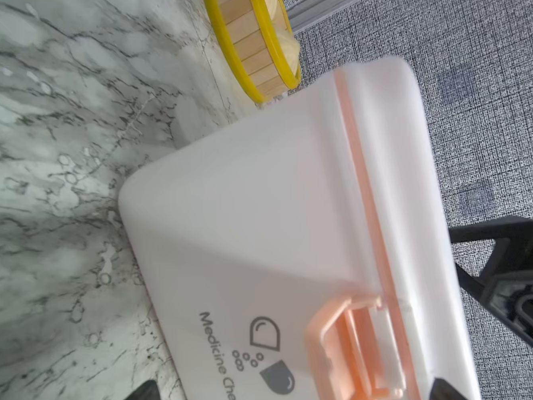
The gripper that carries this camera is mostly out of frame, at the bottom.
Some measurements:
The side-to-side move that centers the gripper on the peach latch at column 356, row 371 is 3 cm to the right.
